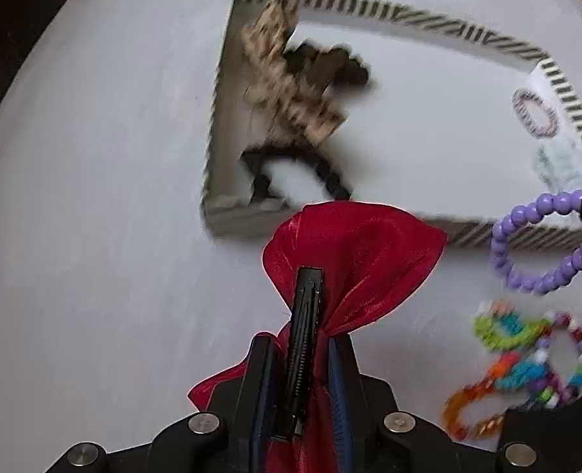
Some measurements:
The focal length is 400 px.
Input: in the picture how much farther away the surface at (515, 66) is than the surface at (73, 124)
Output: About 0.108 metres.
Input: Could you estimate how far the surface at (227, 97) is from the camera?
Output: About 0.254 metres.
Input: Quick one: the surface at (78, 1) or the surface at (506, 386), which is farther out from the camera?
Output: The surface at (78, 1).
